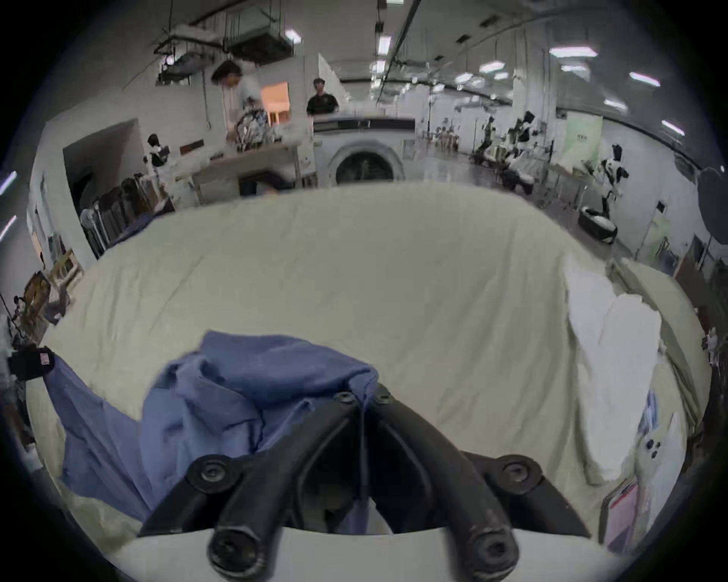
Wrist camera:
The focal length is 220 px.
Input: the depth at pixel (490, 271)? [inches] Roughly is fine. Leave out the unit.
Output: 13
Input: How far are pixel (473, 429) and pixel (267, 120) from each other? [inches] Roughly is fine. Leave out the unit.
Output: 58
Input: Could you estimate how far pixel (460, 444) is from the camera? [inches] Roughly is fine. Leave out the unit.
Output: 6
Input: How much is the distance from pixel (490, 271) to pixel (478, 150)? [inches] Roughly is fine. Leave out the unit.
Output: 262
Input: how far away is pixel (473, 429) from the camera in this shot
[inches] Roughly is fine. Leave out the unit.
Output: 6
